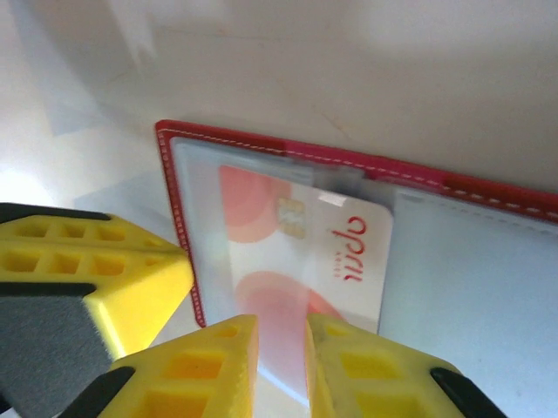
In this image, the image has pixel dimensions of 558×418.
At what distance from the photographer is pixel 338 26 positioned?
0.073 m

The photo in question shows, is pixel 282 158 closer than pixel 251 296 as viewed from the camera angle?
Yes

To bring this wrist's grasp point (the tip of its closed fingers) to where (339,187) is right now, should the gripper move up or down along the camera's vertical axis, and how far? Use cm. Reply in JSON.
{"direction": "up", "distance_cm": 3.9}

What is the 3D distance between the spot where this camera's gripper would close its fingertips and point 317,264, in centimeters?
2.1

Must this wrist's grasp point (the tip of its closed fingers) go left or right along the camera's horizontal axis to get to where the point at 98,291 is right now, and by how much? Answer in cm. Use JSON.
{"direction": "left", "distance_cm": 5.4}

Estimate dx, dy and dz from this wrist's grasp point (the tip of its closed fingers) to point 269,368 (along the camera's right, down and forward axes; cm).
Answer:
(-0.5, 3.3, 4.9)

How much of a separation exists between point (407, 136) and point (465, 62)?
1.7 centimetres

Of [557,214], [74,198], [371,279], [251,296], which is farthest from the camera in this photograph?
[74,198]

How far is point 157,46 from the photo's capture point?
11.6 cm

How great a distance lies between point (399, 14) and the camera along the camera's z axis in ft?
0.213

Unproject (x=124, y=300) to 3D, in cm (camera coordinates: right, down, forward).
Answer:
(-4.7, 2.8, 10.5)

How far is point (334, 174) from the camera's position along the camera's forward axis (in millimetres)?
87

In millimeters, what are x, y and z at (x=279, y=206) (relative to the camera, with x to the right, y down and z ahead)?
(1, -1, 100)

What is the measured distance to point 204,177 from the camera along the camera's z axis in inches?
4.62

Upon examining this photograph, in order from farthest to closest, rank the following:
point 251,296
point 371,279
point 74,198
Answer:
point 74,198 → point 251,296 → point 371,279

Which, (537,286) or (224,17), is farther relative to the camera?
(224,17)

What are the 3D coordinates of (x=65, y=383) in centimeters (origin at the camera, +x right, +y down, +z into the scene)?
(-6.6, 5.5, 10.6)

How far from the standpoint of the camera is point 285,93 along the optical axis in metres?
0.089

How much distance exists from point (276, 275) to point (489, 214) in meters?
0.065

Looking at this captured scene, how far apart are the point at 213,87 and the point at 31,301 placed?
0.080 m

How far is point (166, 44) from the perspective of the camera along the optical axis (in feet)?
0.369

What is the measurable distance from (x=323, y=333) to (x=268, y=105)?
0.061 metres

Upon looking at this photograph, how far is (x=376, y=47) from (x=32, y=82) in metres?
0.220

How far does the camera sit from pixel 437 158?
71mm

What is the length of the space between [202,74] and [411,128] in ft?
0.220

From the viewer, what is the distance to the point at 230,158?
106mm

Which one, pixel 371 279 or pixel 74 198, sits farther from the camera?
pixel 74 198
